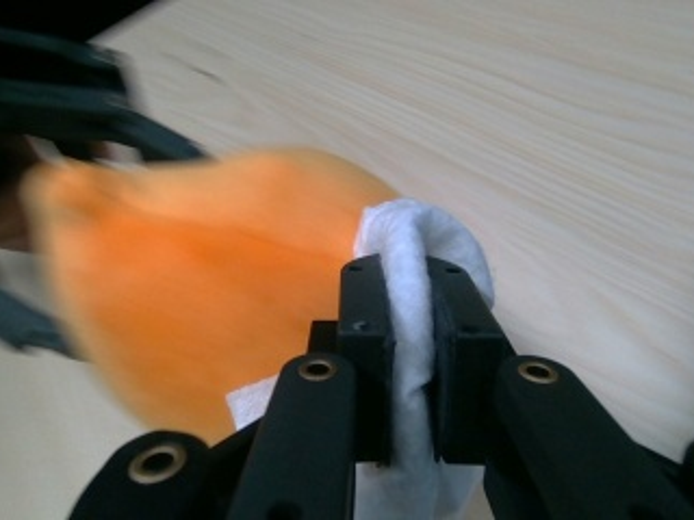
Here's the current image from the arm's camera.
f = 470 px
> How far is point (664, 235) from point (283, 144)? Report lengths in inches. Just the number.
8.9
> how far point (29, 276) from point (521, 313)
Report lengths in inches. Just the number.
11.4
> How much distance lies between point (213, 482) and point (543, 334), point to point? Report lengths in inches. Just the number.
6.8
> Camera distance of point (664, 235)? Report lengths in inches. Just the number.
8.4
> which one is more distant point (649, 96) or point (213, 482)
point (649, 96)
